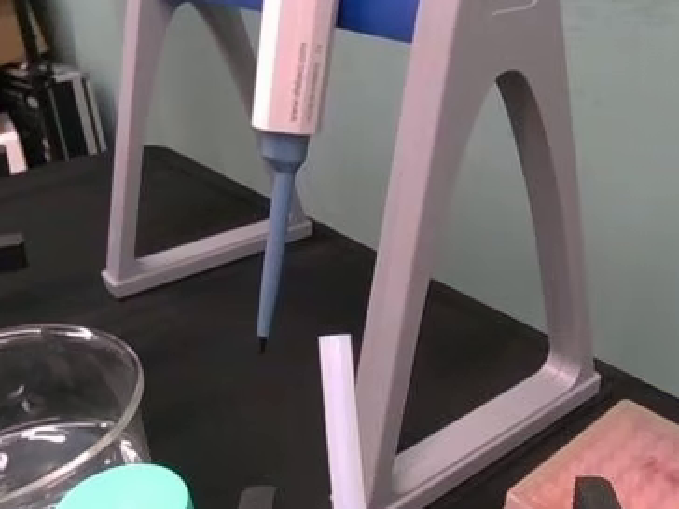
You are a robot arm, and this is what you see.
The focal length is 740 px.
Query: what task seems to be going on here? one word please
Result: pipetting
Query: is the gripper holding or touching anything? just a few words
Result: nothing that i can clearly see
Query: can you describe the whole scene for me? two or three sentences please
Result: a grey stand with a blue crossbar sits on a black tabletop against a greenish wall, with a white and blue pipette hanging from it. in front there's a clear glass dish, a teal round lid or cap, and a pale stick-like piece standing up near the stand. a pinkish box with a grid-like top is at the lower right, and there's some dark clutter in the far left background.
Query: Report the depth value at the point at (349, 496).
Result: 15.1 centimeters
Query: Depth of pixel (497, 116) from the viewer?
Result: 78.2 centimeters
